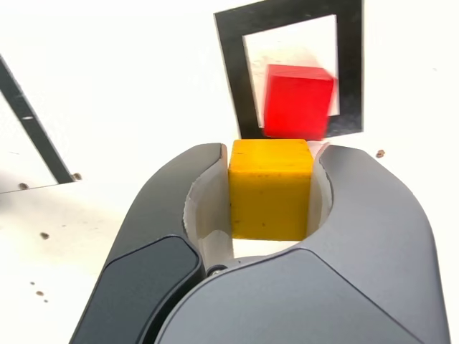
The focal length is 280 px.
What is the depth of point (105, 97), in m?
0.228
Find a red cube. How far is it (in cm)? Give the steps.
Pixel: (298, 93)
Edges: (264, 100), (329, 105)
Apparent size = sqrt((329 - 264)**2 + (105 - 100)**2) = 65 px
Real size ~ 4.0 cm
Distance = focal length * real size / apparent size = 280 * 4.0 / 65 = 17.2 cm
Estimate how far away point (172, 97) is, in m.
0.222
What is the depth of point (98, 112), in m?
0.235
